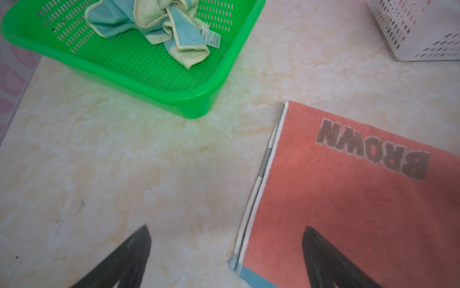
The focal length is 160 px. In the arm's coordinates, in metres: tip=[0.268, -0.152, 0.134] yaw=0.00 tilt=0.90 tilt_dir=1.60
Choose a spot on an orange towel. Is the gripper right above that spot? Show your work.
Orange towel: pixel (350, 180)
Spot straight below the gripper: (226, 229)
Error right in the image ≈ 0.177 m
Error up in the image ≈ 0.057 m
Image right, in the arm's axes = (cos(yaw), sin(yaw)) = (cos(0.00), sin(0.00)) = (1.000, 0.000)
Image up, in the arm's axes = (-sin(yaw), cos(yaw)) = (0.000, 1.000)
Move = error right × image right + error up × image up = 0.177 × (1.000, 0.000) + 0.057 × (0.000, 1.000) = (0.177, 0.057) m
Target = tip + move = (0.268, -0.152) + (0.177, 0.057) = (0.445, -0.095) m
Length of the move = √(0.177² + 0.057²) = 0.186 m
Lined up (within 0.02 m)? 0.186 ≥ 0.02, so no
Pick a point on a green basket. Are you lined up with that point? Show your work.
Green basket: pixel (135, 66)
Spot straight below the gripper: (226, 229)
Error right in the image ≈ -0.181 m
Error up in the image ≈ 0.276 m
Image right, in the arm's axes = (cos(yaw), sin(yaw)) = (cos(0.00), sin(0.00)) = (1.000, 0.000)
Image up, in the arm's axes = (-sin(yaw), cos(yaw)) = (0.000, 1.000)
Move = error right × image right + error up × image up = -0.181 × (1.000, 0.000) + 0.276 × (0.000, 1.000) = (-0.181, 0.276) m
Target = tip + move = (0.268, -0.152) + (-0.181, 0.276) = (0.087, 0.124) m
Length of the move = √((-0.181)² + 0.276²) = 0.330 m
Lined up (within 0.02 m)? 0.330 ≥ 0.02, so no
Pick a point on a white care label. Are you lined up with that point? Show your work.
White care label: pixel (211, 37)
Spot straight below the gripper: (226, 229)
Error right in the image ≈ -0.026 m
Error up in the image ≈ 0.328 m
Image right, in the arm's axes = (cos(yaw), sin(yaw)) = (cos(0.00), sin(0.00)) = (1.000, 0.000)
Image up, in the arm's axes = (-sin(yaw), cos(yaw)) = (0.000, 1.000)
Move = error right × image right + error up × image up = -0.026 × (1.000, 0.000) + 0.328 × (0.000, 1.000) = (-0.026, 0.328) m
Target = tip + move = (0.268, -0.152) + (-0.026, 0.328) = (0.242, 0.176) m
Length of the move = √((-0.026)² + 0.328²) = 0.329 m
Lined up (within 0.02 m)? 0.329 ≥ 0.02, so no
